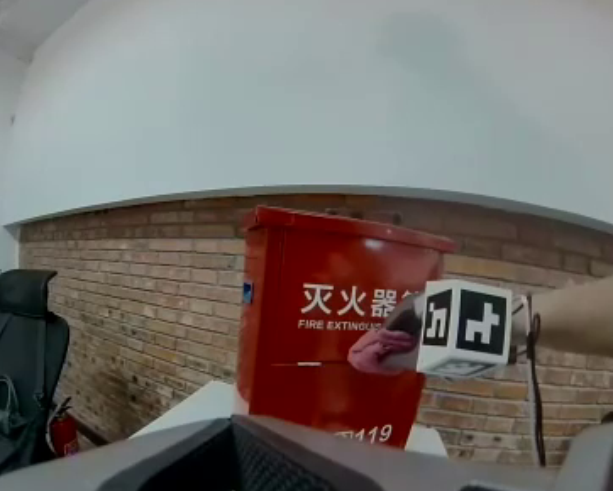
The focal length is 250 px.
spatial distance the point at [190, 127] to the box at [341, 315] - 82 centimeters
range to the point at [93, 205] - 90 centimeters
the point at [456, 312]/the point at [139, 380] closer to camera - The point at [456, 312]
distance camera to the box at [341, 315] - 38 centimeters
the point at [77, 341] vs the point at [183, 190] nearer - The point at [183, 190]
the point at [251, 202] z-depth - 90 centimeters
the point at [190, 127] z distance from camera - 83 centimeters
